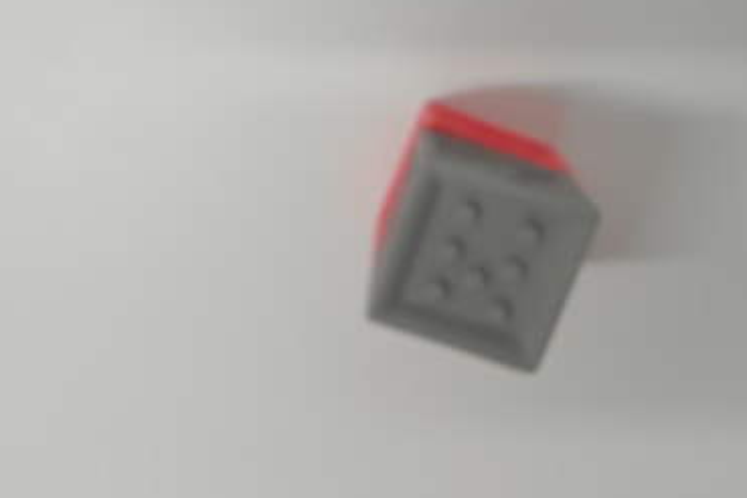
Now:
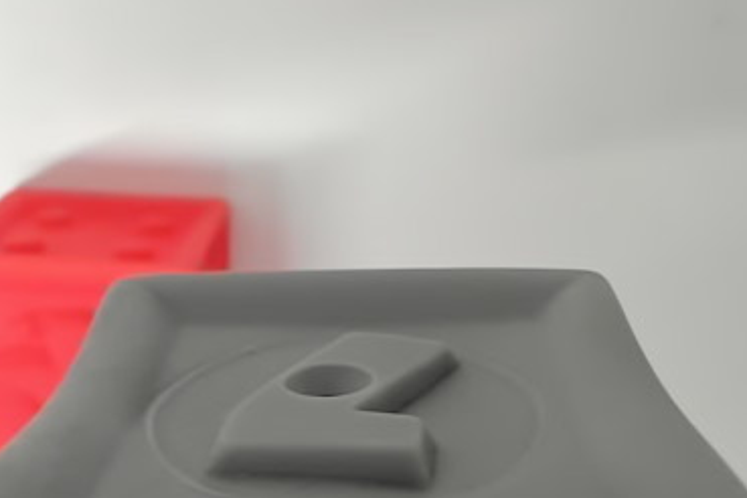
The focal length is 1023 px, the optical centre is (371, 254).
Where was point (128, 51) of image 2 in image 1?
[534, 40]
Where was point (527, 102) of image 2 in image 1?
out of view
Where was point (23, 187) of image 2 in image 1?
[434, 100]
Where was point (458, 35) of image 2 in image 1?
[733, 95]
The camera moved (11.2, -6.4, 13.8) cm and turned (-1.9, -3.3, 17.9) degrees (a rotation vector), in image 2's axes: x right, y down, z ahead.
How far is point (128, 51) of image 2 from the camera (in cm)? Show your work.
Same point in image 1: (534, 40)
Lens distortion: small
Corrected for the turn = (534, 40) rotated by (1.9, 3.3, -17.9) degrees = (515, -47)
Parallax in x = 515 − 128 = 387 px
Pixels from centre = 515 − 371 = 144 px
Depth = (focal length × move right − pixels from centre × move ahead) / parallax = (1023 × 11.2 − 144 × 13.8) / 387 = (11457.6 − 1987.2) / 387 = 9470.4 / 387 = 24.5 cm
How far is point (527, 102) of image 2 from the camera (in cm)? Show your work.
Same point in image 1: out of view, so can't triangulate
Estimated depth ≈ 25.0 cm
